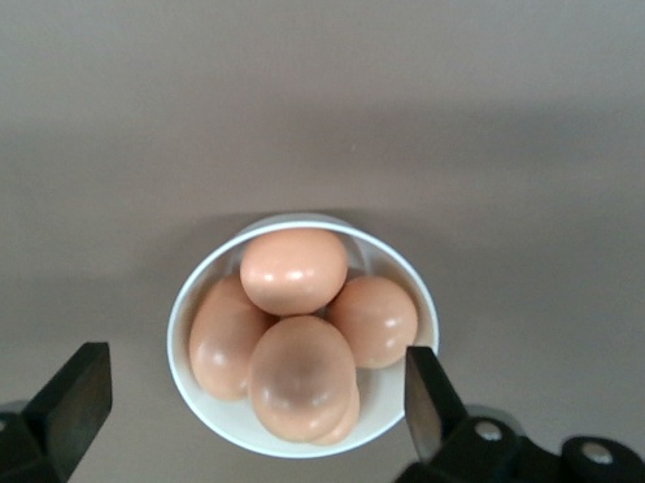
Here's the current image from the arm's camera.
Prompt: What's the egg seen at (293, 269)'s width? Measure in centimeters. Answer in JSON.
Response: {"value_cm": 4.6}

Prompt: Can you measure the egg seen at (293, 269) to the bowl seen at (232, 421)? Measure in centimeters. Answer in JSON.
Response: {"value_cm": 8.5}

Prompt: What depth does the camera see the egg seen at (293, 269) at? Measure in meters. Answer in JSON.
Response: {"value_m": 0.210}

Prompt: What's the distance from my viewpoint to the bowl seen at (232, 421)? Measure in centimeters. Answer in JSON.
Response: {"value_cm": 23.4}

